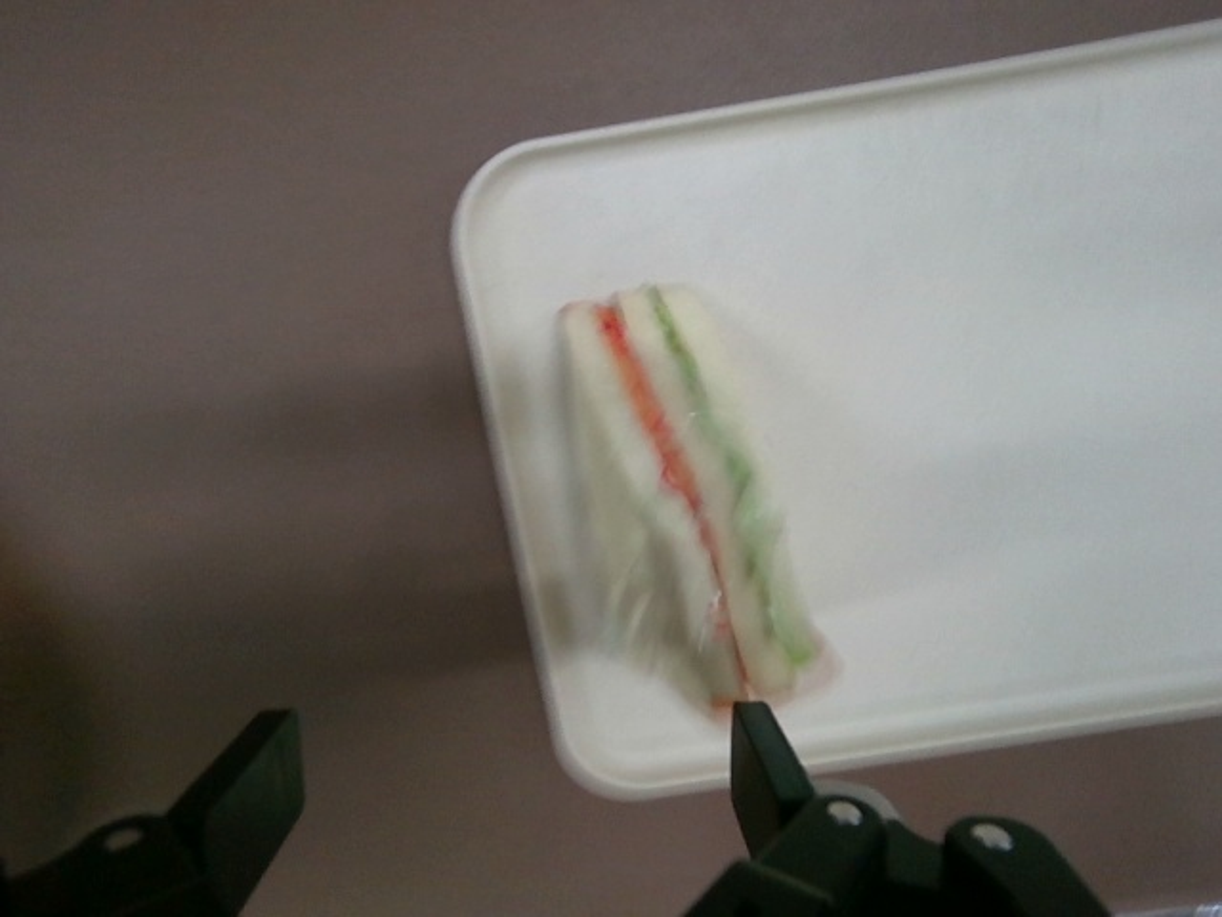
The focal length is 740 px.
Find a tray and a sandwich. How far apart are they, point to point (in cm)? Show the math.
Tray: at (993, 287), depth ≈ 27.7 cm
Sandwich: at (688, 497), depth ≈ 27.6 cm
Difference in the image plane ≈ 13.9 cm
Depth difference = 27.7 - 27.6 = 0.1 cm
Straight-line distance = sqrt(difference in the image plane^2 + depth difference^2) = sqrt(13.9^2 + 0.1^2) = 13.9 cm
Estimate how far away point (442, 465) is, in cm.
29.6
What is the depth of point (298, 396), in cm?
28.8
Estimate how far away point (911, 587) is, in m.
0.308
